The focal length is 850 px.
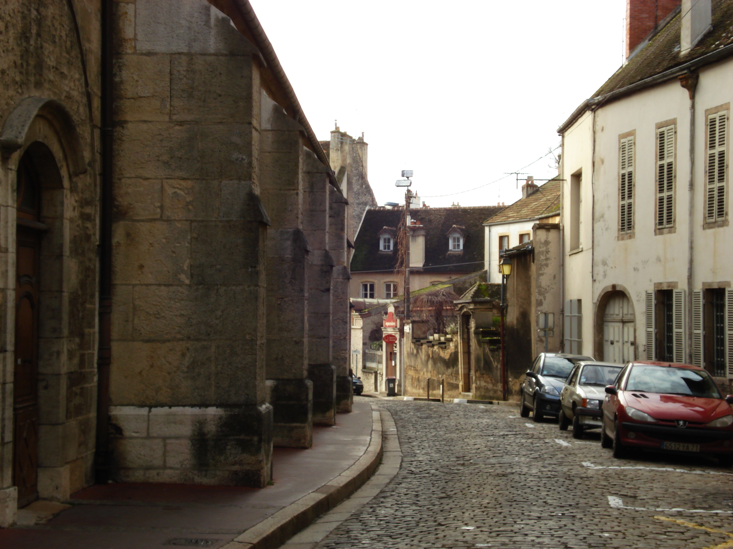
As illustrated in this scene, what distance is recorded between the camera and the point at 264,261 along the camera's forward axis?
8734 millimetres

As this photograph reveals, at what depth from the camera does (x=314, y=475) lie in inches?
381

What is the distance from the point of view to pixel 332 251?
19.7 metres

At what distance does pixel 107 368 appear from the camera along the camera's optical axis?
8469 mm

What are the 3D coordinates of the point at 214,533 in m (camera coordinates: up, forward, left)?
(-1.96, 6.41, 1.15)

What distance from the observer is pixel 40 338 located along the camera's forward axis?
7.46 m

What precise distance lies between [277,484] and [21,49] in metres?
4.86

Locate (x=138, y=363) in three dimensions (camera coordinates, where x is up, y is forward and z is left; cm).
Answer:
(-89, 850, 229)

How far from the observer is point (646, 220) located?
1981 cm

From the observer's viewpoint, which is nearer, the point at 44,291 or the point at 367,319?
the point at 44,291

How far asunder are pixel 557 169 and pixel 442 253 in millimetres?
20124

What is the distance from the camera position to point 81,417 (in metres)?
7.98

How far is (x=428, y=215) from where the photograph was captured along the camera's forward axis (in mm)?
61000

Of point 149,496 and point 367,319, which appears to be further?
point 367,319

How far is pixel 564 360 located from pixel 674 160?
515 centimetres

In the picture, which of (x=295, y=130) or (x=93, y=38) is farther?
(x=295, y=130)

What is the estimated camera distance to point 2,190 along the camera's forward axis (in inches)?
249

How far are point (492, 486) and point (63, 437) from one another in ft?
15.6

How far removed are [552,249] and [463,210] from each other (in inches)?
1366

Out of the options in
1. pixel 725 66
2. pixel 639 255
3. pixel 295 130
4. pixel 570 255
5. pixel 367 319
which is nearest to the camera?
pixel 295 130

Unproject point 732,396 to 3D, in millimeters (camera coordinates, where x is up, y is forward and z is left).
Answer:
(-1793, 12453, -5377)

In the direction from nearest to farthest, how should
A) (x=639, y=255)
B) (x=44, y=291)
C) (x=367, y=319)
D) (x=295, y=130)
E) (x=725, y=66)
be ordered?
(x=44, y=291) < (x=295, y=130) < (x=725, y=66) < (x=639, y=255) < (x=367, y=319)

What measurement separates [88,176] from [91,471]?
2855mm
